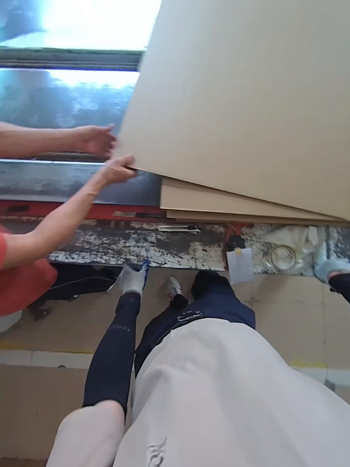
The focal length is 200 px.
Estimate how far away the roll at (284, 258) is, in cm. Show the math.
Edge pixels: (269, 258), (296, 258)
Actual size parallel to the image plane ≈ 8.4 cm
Apparent size = 296 - 269 = 27 px
Distance = focal length * actual size / apparent size = 200 * 8.4 / 27 = 62.2 cm
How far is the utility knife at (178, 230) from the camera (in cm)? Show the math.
Edge pixels: (156, 227), (200, 230)
Actual size parallel to the image plane ≈ 14.7 cm
Apparent size = sqrt((200 - 156)^2 + (230 - 227)^2) = 44 px
Distance = focal length * actual size / apparent size = 200 * 14.7 / 44 = 66.8 cm
